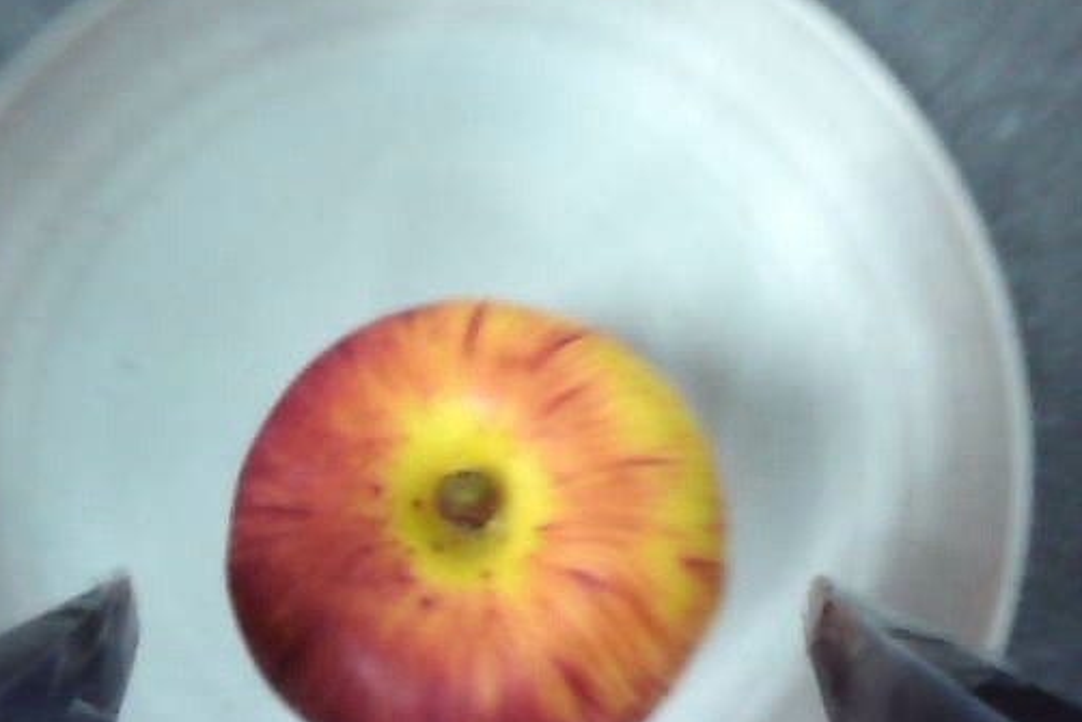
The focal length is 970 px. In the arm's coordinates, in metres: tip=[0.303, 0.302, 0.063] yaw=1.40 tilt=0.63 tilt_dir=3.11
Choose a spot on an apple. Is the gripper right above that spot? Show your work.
Apple: pixel (473, 537)
Going straight down, the gripper lands at: (477, 604)
Gap right in the picture ≈ 0.000 m
Gap up in the picture ≈ 0.007 m
Picture right, in the arm's axes = (cos(yaw), sin(yaw)) = (cos(1.40), sin(1.40)) = (0.170, 0.985)
Picture up, in the arm's axes = (-sin(yaw), cos(yaw)) = (-0.985, 0.170)
Move = gap right · picture right + gap up · picture up = 0.000 · (0.170, 0.985) + 0.007 · (-0.985, 0.170) = (-0.007, 0.001) m
Goal = tip + move = (0.303, 0.302) + (-0.007, 0.001) = (0.296, 0.303) m
Length of the move = √((-0.007)² + 0.001²) = 0.007 m
Lined up (within 0.02 m)? 0.007 < 0.02, so yes
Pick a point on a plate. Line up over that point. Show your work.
Plate: pixel (421, 119)
Going straight down, the gripper lands at: (477, 604)
Gap right in the picture ≈ -0.018 m
Gap up in the picture ≈ 0.102 m
Picture right, in the arm's axes = (cos(yaw), sin(yaw)) = (cos(1.40), sin(1.40)) = (0.170, 0.985)
Picture up, in the arm's axes = (-sin(yaw), cos(yaw)) = (-0.985, 0.170)
Move = gap right · picture right + gap up · picture up = -0.018 · (0.170, 0.985) + 0.102 · (-0.985, 0.170) = (-0.104, 0.000) m
Goal = tip + move = (0.303, 0.302) + (-0.104, 0.000) = (0.199, 0.302) m
Length of the move = √((-0.104)² + 0.000²) = 0.104 m
Lined up before the move (within 0.02 m)? 0.104 ≥ 0.02, so no
